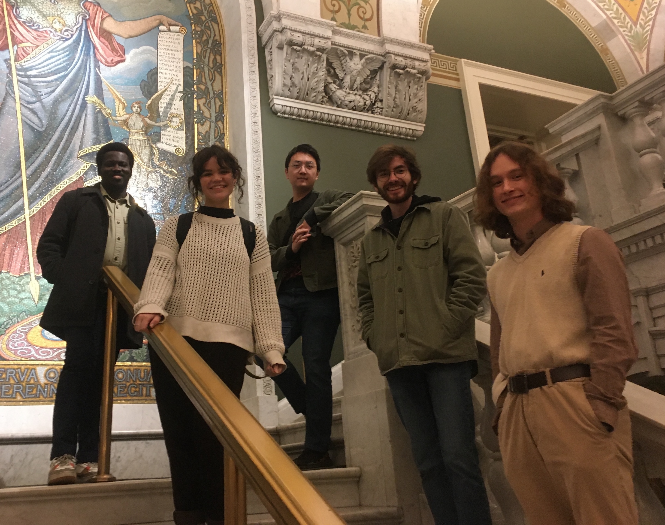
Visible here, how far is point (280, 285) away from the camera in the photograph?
2855 millimetres

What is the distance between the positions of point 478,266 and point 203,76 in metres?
3.49

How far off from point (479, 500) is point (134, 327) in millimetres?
1210

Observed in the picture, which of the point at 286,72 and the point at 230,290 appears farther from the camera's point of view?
the point at 286,72

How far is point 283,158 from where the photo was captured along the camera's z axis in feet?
15.5

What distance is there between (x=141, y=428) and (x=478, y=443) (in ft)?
7.64

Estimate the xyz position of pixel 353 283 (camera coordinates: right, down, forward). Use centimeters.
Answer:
(9, 9, 274)

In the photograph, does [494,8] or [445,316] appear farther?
[494,8]

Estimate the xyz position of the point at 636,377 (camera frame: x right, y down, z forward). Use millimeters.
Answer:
(1295, 490, 2686)

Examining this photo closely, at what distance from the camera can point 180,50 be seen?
4.84 m

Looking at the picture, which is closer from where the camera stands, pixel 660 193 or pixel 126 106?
pixel 660 193

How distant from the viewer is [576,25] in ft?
21.2

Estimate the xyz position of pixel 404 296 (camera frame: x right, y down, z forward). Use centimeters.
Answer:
(24, 11, 212)

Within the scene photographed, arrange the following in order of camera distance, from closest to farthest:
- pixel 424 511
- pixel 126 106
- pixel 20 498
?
pixel 20 498 < pixel 424 511 < pixel 126 106

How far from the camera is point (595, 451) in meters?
1.31

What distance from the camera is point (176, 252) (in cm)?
209

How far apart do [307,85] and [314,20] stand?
0.51 meters

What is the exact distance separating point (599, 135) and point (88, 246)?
2.32 meters

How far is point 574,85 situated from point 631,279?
4.24 metres

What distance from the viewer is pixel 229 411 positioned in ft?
4.63

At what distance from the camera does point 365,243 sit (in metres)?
2.36

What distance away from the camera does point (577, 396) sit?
1362 millimetres

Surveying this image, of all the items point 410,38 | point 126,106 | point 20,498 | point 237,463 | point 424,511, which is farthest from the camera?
point 410,38
